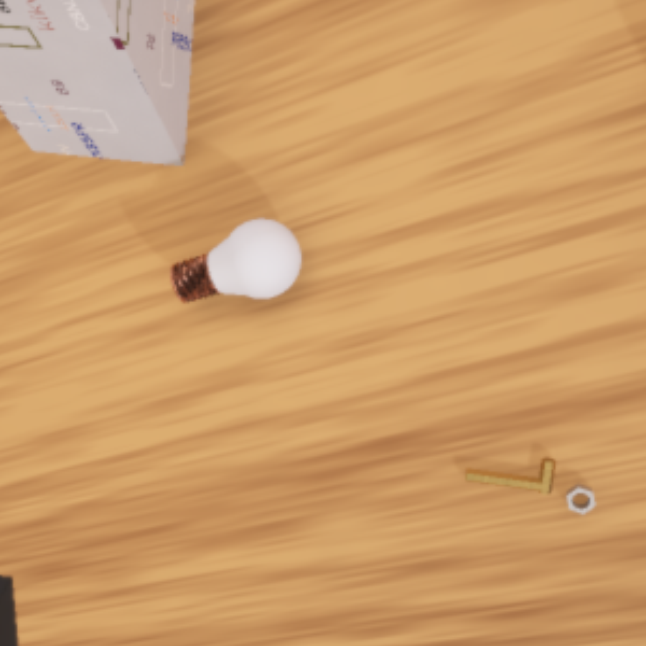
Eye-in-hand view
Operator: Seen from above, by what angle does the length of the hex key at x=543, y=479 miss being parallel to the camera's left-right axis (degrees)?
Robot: 4°.
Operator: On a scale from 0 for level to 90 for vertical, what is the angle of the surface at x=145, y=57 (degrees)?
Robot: 90°.
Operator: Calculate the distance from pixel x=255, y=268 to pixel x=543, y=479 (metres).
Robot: 0.138 m.
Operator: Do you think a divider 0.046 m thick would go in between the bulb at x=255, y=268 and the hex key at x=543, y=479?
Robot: Yes.
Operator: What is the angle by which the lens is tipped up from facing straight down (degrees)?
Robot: 16°.
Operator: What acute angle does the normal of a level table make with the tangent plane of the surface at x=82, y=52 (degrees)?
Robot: 31°.
